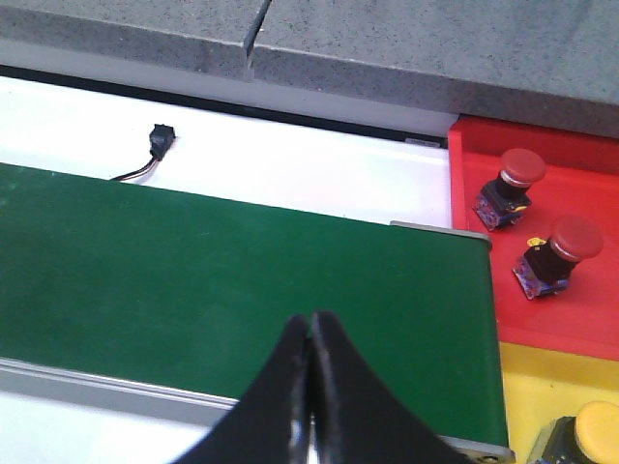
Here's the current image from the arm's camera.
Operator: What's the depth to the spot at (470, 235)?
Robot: 14.4 inches, roughly.
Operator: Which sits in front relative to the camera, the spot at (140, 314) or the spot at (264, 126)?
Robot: That's the spot at (140, 314).
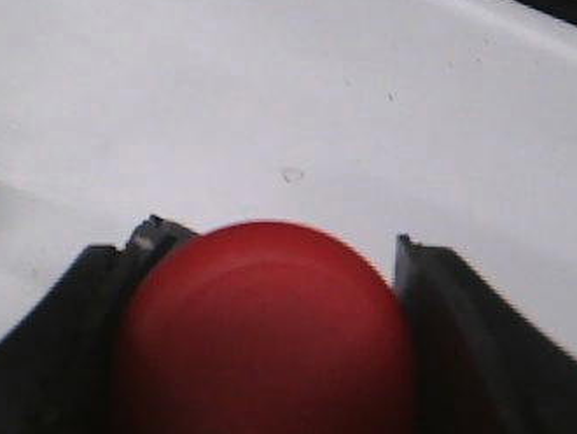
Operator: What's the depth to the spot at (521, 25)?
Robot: 15.0 inches, roughly.
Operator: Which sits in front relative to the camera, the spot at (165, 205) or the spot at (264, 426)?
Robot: That's the spot at (264, 426).
